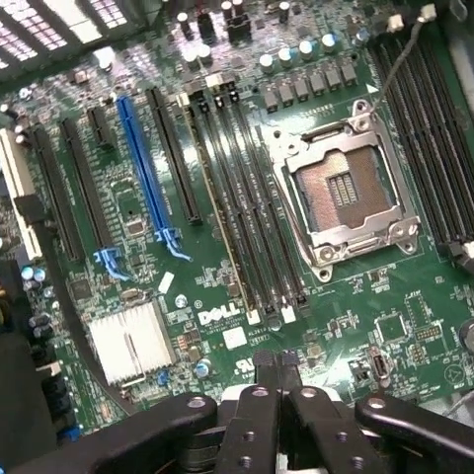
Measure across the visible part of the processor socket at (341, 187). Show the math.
True size ≈ 8.3 cm
Opposite edges: (320, 127), (365, 253)
Size in the image = sqrt((365 - 320)^2 + (253 - 127)^2) = 134 px
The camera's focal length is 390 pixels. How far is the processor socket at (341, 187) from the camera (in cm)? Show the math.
Distance from the camera = focal length * true size / size in the image = 390 * 8.3 / 134 = 24.2 cm
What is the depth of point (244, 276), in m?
0.247
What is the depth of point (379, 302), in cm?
24.5
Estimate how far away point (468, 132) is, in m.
0.243
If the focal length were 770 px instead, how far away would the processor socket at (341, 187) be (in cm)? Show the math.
Distance from the camera = focal length * true size / size in the image = 770 * 8.3 / 134 = 47.7 cm
